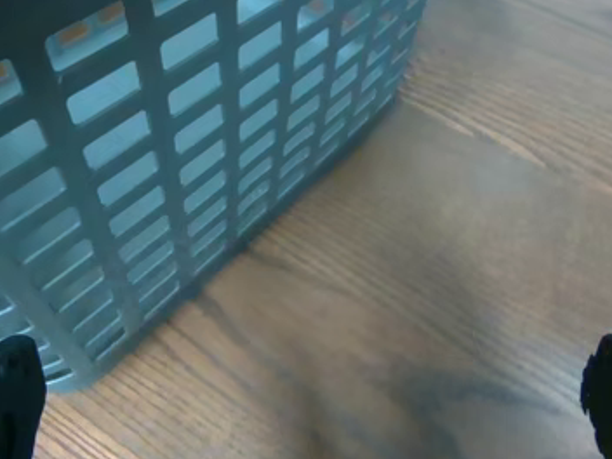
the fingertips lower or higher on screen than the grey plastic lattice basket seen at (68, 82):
lower
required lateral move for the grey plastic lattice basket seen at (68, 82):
left
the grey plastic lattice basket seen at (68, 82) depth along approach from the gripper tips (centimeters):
8.8
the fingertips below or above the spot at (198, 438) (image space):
above
